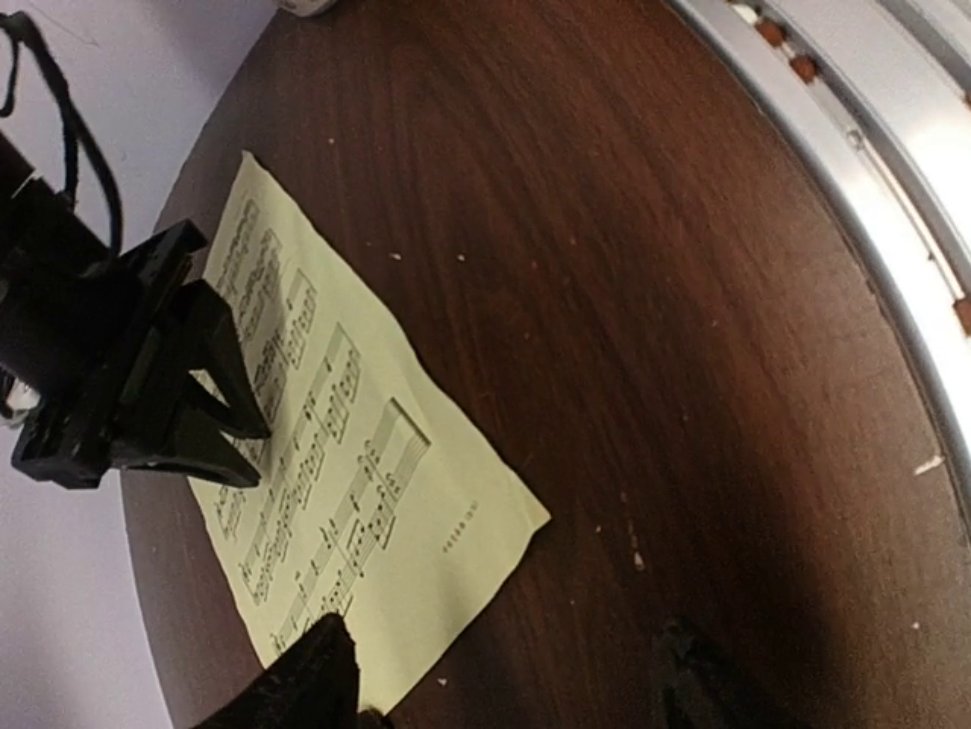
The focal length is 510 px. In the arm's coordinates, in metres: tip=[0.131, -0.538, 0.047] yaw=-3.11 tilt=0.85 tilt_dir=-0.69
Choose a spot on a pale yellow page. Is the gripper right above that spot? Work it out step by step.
Pale yellow page: at (386, 517)
Going straight down, the gripper lands at: (592, 601)
Gap right in the picture ≈ -0.080 m
Gap up in the picture ≈ 0.013 m
Picture right, in the arm's axes = (cos(yaw), sin(yaw)) = (cos(-3.11), sin(-3.11)) = (-1.000, -0.032)
Picture up, in the arm's axes = (-sin(yaw), cos(yaw)) = (0.032, -1.000)
Move = gap right × picture right + gap up × picture up = -0.080 × (-1.000, -0.032) + 0.013 × (0.032, -1.000) = (0.080, -0.010) m
Goal = tip + move = (0.131, -0.538) + (0.080, -0.010) = (0.211, -0.548) m
Length of the move = √(0.080² + (-0.010)²) = 0.081 m
Lined up (within 0.02 m)? 0.081 ≥ 0.02, so no
